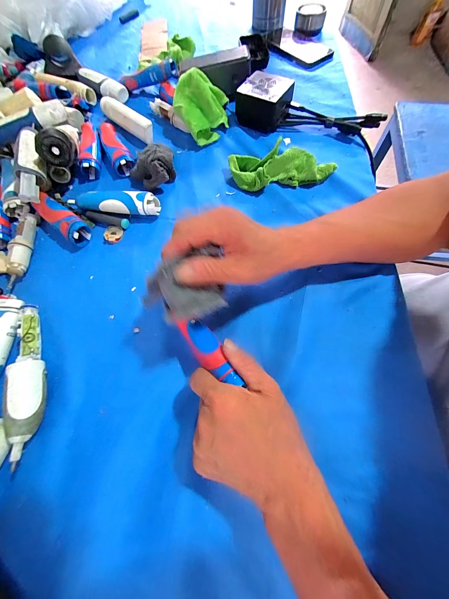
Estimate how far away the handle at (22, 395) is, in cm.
23.8
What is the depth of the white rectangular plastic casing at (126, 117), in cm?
40.4
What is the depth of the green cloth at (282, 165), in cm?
33.1
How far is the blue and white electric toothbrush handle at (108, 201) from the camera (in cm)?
32.8
